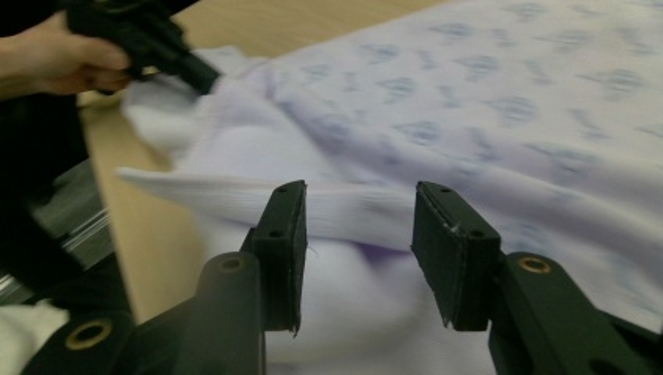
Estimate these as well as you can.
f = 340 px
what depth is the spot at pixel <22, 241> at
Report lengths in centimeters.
Approx. 42.3cm
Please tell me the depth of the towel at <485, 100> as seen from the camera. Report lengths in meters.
Approx. 0.225m
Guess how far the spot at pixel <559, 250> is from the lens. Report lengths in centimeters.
Approx. 15.5cm
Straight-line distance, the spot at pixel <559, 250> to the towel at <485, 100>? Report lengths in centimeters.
Approx. 11.2cm
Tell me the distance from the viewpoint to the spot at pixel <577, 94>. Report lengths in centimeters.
Approx. 20.9cm
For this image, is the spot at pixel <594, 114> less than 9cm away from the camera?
No
